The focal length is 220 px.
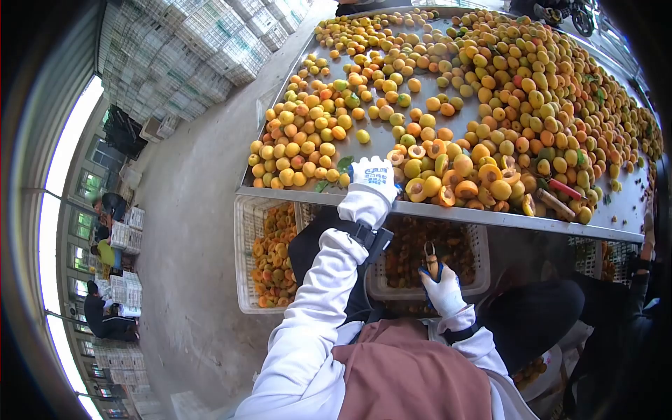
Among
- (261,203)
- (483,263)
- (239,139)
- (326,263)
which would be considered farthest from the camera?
(239,139)

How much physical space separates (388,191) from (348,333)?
327 mm

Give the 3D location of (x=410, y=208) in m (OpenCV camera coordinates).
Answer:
(0.135, -0.002, 0.428)

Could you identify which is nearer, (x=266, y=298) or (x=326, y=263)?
(x=326, y=263)

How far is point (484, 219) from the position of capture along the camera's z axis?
1.168 feet

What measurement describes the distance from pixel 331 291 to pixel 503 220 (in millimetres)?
352

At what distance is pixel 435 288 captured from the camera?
0.378 metres

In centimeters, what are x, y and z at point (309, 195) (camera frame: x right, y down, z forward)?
(-8.7, -3.5, 52.6)

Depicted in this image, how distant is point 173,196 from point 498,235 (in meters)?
2.599

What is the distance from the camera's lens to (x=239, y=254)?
0.819 meters

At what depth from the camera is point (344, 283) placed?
1.148 feet

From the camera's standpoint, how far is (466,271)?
1.960 feet

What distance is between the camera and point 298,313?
11.76 inches

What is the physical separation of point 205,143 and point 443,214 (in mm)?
2132

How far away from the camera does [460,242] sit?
66.0 centimetres

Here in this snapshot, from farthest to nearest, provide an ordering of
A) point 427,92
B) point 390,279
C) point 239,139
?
point 239,139 → point 390,279 → point 427,92

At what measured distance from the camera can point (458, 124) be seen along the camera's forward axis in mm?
495

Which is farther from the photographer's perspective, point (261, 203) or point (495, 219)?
point (261, 203)

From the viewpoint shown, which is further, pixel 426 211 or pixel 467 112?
pixel 467 112

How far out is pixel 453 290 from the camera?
0.363 meters

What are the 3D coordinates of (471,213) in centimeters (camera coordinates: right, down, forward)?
(24.8, 0.8, 36.5)

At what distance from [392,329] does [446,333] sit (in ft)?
0.385

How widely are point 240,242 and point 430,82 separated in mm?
946
